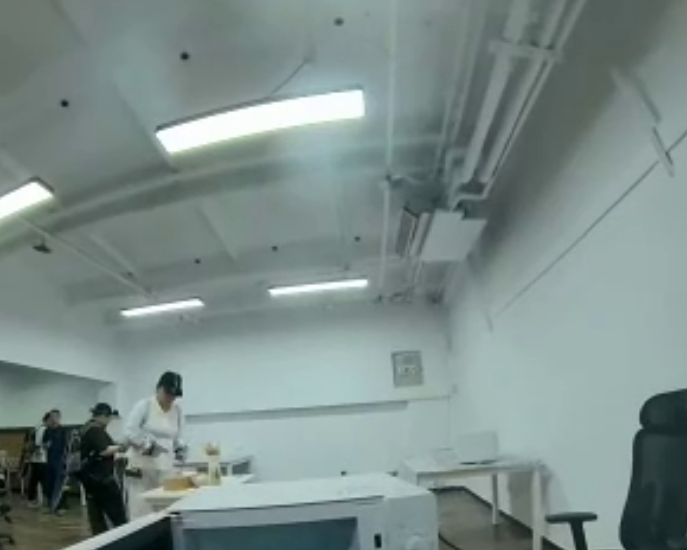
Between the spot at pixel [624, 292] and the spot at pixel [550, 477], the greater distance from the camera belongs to the spot at pixel [550, 477].
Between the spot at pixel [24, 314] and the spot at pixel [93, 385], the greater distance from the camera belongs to the spot at pixel [93, 385].
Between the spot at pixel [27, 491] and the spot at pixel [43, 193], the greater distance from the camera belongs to the spot at pixel [27, 491].
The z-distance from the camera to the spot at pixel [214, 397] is 4.80 metres.
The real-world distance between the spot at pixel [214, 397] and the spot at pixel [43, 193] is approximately 3.56 metres.
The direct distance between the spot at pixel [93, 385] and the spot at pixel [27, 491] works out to 1.93 metres.
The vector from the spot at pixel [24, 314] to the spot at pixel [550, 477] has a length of 5.98 metres.
